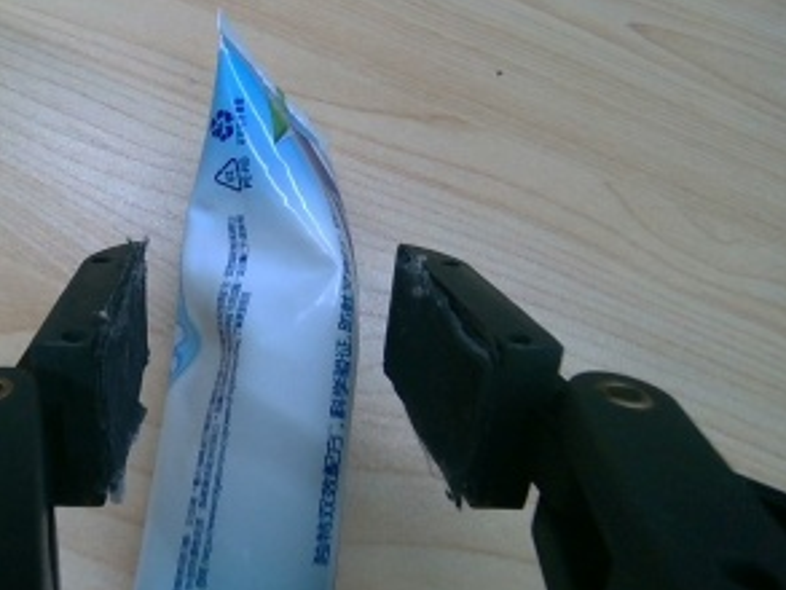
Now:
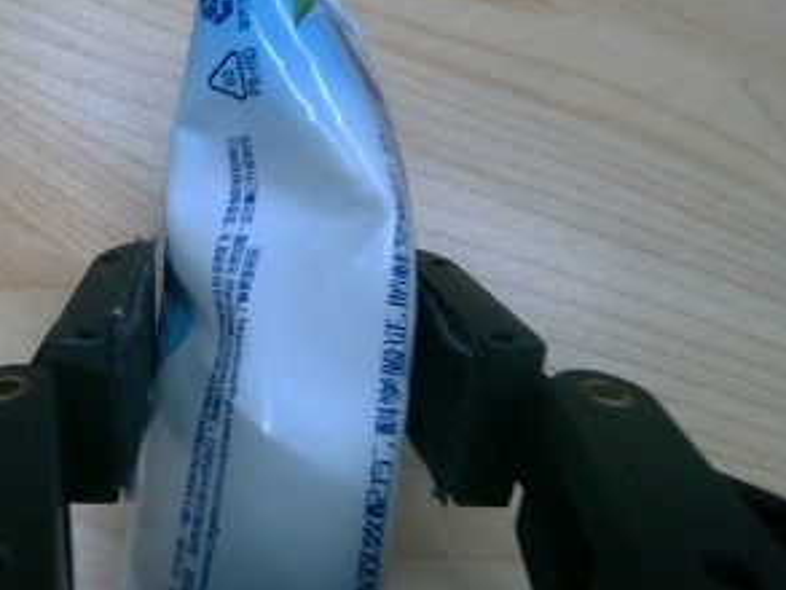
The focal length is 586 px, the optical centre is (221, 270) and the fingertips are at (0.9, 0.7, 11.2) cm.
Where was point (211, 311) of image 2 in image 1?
[215, 337]
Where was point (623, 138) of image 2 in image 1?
[522, 222]
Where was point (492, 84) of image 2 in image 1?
[423, 181]
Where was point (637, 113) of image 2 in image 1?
[531, 204]
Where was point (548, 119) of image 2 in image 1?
[466, 207]
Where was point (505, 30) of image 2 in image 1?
[432, 142]
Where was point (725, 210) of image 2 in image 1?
[599, 277]
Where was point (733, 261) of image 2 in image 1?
[607, 316]
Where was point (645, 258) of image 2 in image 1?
[541, 312]
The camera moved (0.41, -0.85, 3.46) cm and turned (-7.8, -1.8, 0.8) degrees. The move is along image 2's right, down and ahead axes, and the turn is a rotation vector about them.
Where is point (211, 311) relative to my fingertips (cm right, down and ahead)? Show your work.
Match in image 1: (215, 337)
Lens distortion: small
With the camera's turn undone = (215, 337) rotated by (7.8, 1.8, -0.8) degrees = (234, 257)
Parallax in y = 257 - 311 = -54 px
Pixels from centre = 257 - 270 = -13 px
Depth = (focal length * move down - pixels from centre * move ahead) / parallax = (586 * (-0.85) - (-13) * 3.46) / (-54) = (-498.1 - (-44.98)) / (-54) = -453.12 / (-54) = 8.4 cm
Right of the camera = (x - centre x) * depth / focal length = (211 - 221) * 8.4 / 586 = -0.1 cm
Down from the camera = (y - centre y) * depth / focal length = (311 - 270) * 8.4 / 586 = 0.6 cm
Offset = (right, down, depth) - fingertips = (-0.1, 0.6, 8.4) - (0.9, 0.7, 11.2) = (-1.0, -0.1, -2.8) cm
Between the fingers? maybe
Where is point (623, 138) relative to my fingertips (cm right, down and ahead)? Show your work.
Match in image 1: (522, 222)
Lens distortion: small
With the camera's turn undone = (522, 222) rotated by (7.8, 1.8, -0.8) degrees = (551, 134)
Parallax in x = 551 - 623 = -72 px
Pixels from centre = 551 - 221 = 330 px
Depth = (focal length * move right - pixels from centre * move ahead) / parallax = (586 * 0.41 - 330 * 3.46) / (-72) = (240.26 - 1141.8) / (-72) = -901.54 / (-72) = 12.5 cm
Right of the camera ~ 8.7 cm
Down from the camera ~ -2.9 cm
Offset = (right, down, depth) - fingertips = (8.7, -2.9, 12.5) - (0.9, 0.7, 11.2) = (7.8, -3.6, 1.3) cm
Between the fingers? no
